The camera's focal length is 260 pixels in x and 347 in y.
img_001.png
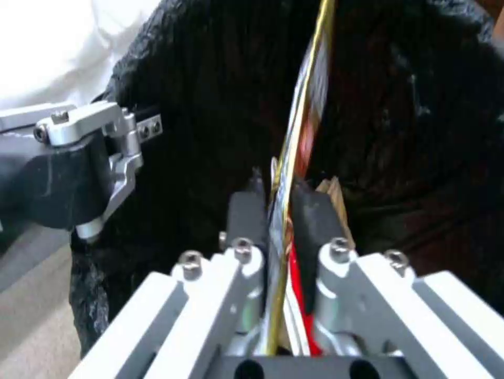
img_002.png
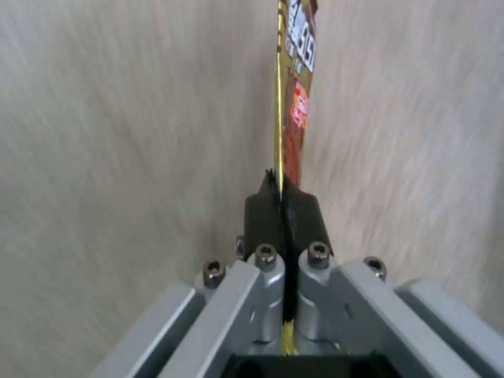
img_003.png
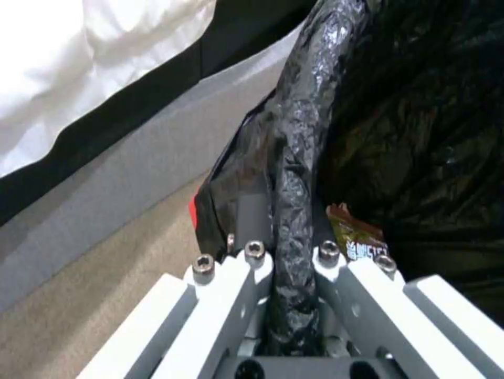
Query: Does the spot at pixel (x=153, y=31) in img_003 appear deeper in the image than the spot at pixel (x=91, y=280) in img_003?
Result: no
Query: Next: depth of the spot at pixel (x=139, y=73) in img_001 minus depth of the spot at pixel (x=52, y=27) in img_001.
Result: -19.9 centimeters
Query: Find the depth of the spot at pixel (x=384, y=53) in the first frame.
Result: 21.0 centimeters
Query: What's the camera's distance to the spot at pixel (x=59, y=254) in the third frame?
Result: 47.0 centimeters
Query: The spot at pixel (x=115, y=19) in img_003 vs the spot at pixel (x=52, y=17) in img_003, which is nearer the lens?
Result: the spot at pixel (x=52, y=17) in img_003
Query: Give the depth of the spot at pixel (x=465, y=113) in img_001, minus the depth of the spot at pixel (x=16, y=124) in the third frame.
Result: -7.7 centimeters
